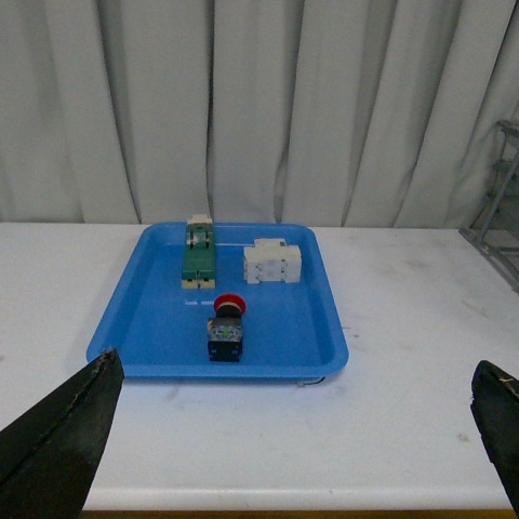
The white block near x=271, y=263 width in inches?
3.0
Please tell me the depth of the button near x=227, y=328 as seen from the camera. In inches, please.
18.3
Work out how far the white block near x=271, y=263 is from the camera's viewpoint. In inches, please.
23.1
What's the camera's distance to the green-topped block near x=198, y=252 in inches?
23.7
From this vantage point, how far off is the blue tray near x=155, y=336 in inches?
19.6
